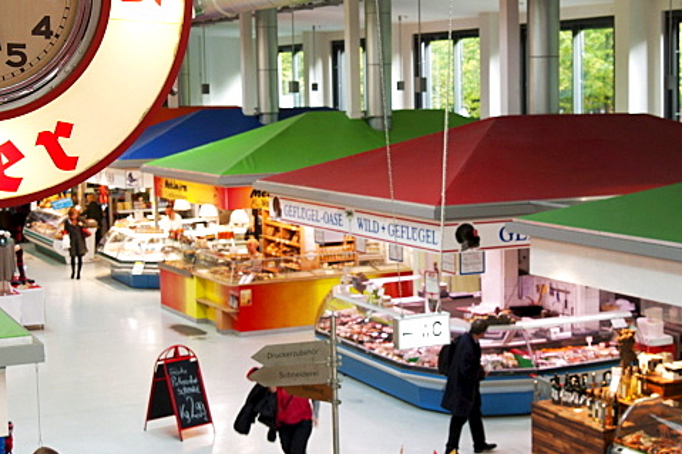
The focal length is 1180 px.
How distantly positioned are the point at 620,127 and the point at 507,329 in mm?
2784

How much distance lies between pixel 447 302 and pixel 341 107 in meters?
18.6

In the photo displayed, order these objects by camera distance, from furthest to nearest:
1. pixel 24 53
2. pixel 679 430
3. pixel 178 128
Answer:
pixel 178 128 → pixel 679 430 → pixel 24 53

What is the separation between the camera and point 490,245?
37.6ft

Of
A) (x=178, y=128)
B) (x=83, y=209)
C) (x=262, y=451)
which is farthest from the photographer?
(x=83, y=209)

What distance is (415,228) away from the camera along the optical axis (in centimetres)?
1184

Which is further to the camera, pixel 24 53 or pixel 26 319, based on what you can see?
pixel 26 319

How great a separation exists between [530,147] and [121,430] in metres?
5.49

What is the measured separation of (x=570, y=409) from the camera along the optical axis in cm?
1116

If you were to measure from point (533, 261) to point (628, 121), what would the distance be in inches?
176

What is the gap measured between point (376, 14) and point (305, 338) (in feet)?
16.7

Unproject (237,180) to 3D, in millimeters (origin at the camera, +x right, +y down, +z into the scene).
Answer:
(-1445, -658, 16621)

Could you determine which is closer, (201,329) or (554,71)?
(554,71)

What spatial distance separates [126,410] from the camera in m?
14.1

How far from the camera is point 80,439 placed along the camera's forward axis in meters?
12.9

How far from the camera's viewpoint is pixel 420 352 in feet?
47.9

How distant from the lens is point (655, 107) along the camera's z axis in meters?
23.0

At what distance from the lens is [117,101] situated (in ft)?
8.81

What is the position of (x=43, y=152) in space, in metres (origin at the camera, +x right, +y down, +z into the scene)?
(-0.65, -0.16, 2.62)

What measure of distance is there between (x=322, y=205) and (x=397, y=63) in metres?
19.1

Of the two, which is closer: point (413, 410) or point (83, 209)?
point (413, 410)

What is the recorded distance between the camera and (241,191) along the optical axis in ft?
67.8

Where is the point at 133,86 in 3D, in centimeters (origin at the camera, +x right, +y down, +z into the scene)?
(-47, -32, 270)
